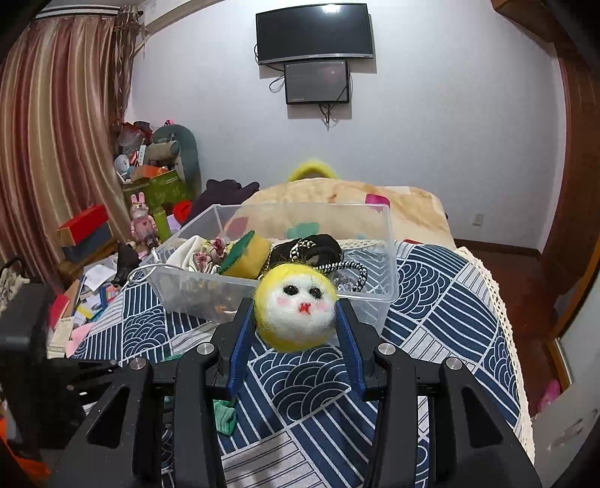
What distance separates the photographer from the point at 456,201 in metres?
1.344

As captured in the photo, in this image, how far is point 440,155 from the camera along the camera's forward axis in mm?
1227

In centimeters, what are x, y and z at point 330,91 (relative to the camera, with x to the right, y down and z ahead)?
(22.1, -95.0, 115.7)

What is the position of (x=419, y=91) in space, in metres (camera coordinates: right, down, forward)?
(0.791, -0.996, 1.050)

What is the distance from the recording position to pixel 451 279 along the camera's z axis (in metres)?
0.215

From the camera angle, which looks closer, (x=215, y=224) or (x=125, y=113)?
(x=215, y=224)

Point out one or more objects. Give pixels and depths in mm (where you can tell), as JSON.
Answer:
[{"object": "clear plastic bin", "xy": [386, 270]}, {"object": "television", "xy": [315, 33]}, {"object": "yellow-green sponge", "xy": [246, 255], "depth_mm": 218}, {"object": "beige quilt", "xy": [375, 202]}]

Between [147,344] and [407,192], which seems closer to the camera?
[147,344]

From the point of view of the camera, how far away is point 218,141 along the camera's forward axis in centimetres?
155.9

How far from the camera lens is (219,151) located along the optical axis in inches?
62.84

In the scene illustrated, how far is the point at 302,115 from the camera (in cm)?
134.3

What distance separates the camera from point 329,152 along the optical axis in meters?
1.431

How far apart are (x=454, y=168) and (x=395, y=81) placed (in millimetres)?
697

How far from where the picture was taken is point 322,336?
0.109 meters

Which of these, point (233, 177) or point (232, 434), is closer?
point (232, 434)

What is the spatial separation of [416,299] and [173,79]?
2.135 metres

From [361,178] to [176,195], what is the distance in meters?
1.333

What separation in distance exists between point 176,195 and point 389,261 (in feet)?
5.637
